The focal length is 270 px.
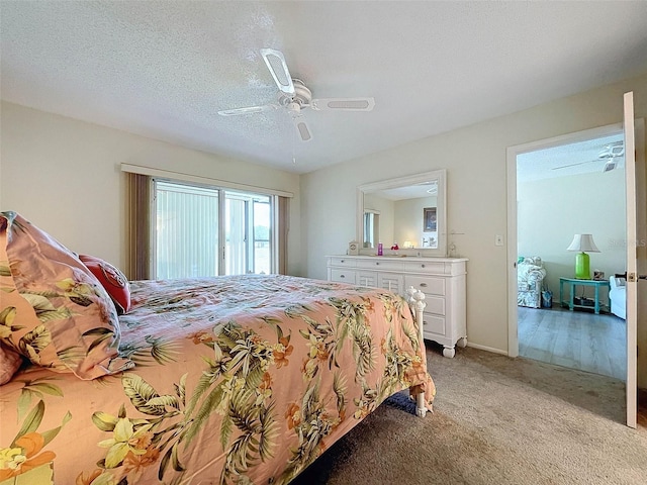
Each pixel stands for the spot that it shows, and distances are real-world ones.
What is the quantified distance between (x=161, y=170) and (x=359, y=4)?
9.43ft

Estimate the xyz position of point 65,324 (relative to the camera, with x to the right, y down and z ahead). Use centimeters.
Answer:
(-65, 21, 68)

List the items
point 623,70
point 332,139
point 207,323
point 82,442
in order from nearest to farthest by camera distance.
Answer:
1. point 82,442
2. point 207,323
3. point 623,70
4. point 332,139

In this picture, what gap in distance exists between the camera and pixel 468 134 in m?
2.96

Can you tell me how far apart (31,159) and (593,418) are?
489 cm

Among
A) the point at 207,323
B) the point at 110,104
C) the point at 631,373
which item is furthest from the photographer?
the point at 110,104

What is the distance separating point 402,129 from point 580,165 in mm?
3462

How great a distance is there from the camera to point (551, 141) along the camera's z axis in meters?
2.46

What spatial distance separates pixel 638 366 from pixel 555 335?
1200 mm

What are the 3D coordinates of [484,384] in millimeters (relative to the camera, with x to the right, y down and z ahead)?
(1256, 1106, 2098)

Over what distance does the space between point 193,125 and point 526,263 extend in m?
5.87

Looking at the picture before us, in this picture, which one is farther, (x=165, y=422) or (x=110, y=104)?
(x=110, y=104)

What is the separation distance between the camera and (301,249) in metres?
4.94

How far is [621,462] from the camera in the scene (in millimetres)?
1337

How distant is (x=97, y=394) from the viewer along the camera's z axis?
667 mm

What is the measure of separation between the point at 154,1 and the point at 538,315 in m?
5.52

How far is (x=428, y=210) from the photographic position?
130 inches

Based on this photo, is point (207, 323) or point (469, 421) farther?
point (469, 421)

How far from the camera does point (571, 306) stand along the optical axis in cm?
437

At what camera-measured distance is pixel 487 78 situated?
82.1 inches

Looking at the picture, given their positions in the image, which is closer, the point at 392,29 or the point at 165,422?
the point at 165,422

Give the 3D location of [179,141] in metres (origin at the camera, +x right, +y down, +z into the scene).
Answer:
(-1.79, -1.25, 3.35)

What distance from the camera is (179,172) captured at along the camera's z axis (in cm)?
347
